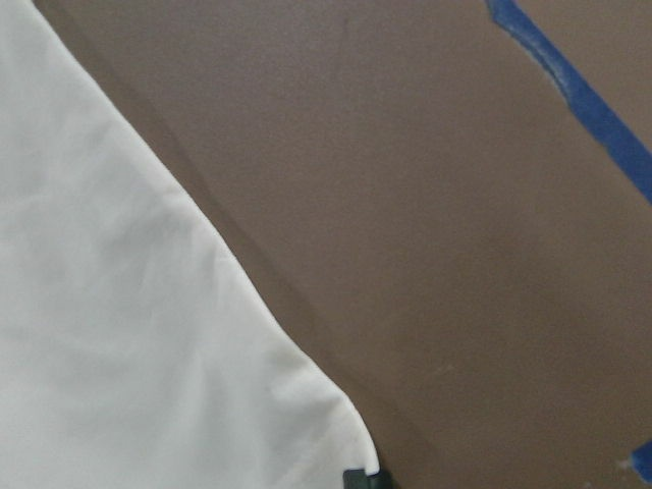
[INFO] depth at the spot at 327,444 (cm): 16.0
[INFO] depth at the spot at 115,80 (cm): 19.0
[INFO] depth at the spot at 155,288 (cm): 17.7
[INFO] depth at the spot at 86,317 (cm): 18.1
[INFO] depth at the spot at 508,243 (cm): 15.7
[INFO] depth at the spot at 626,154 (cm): 15.3
